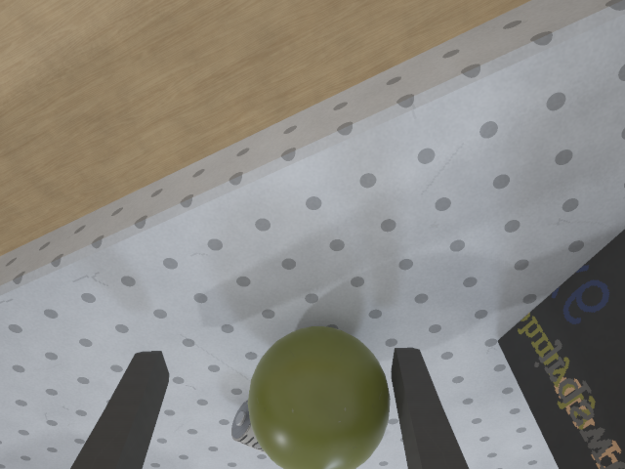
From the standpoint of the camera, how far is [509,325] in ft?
0.431

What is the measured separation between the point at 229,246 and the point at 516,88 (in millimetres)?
78

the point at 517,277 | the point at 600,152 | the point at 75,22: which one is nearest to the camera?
the point at 600,152

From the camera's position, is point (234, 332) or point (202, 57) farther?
point (202, 57)

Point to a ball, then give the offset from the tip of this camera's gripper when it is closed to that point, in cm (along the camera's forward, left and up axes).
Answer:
[318,401], offset (-2.1, -1.1, -0.3)

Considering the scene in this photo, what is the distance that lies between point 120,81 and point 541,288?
810 millimetres

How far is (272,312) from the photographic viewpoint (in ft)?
0.415

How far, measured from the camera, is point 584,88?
0.089 m

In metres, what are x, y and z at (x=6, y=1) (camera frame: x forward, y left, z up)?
(0.679, 0.499, 0.379)

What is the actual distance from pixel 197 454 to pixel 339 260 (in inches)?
4.61

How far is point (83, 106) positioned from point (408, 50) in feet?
1.984

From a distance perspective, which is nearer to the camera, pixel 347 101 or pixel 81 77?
pixel 347 101

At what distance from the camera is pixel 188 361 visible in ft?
0.456

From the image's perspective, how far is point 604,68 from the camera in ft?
0.285

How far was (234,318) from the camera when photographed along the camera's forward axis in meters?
0.128

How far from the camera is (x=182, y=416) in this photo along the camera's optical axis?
0.158 metres

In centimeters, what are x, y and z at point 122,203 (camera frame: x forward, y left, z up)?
(12.9, 5.9, 1.0)

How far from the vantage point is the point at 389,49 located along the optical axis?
0.729 meters
